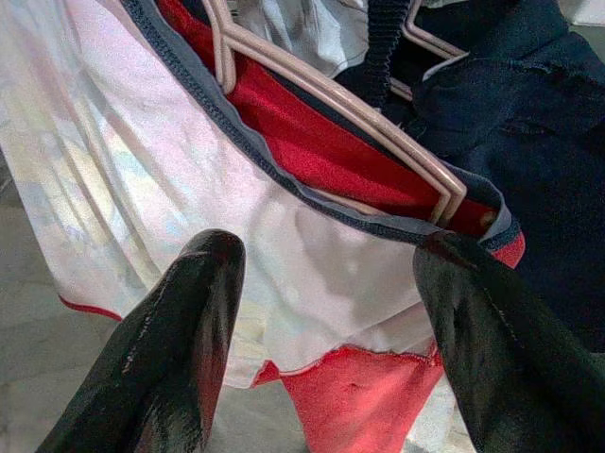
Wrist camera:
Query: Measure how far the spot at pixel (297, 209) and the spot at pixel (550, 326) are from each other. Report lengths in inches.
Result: Best guess: 4.7 inches.
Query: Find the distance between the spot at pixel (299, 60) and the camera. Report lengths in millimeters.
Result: Depth: 131 millimeters.
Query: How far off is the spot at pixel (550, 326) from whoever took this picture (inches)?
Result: 2.4 inches from the camera.
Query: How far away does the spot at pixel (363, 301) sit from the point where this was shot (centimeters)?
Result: Maybe 18.1 centimeters.
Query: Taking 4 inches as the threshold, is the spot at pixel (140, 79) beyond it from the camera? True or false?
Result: true
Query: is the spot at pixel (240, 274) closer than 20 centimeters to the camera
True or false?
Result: true
